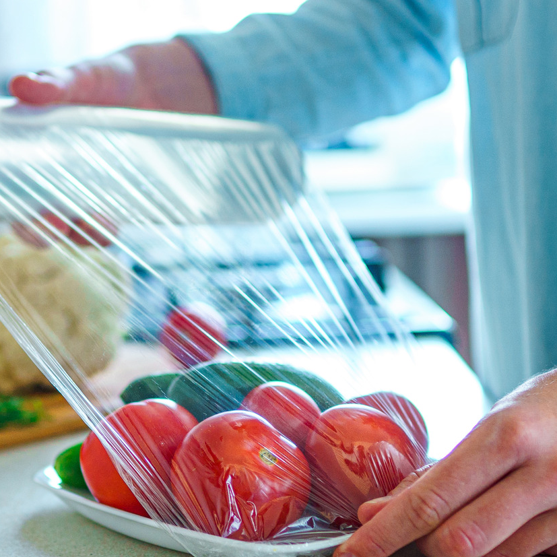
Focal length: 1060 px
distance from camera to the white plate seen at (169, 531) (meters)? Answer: 0.508 m
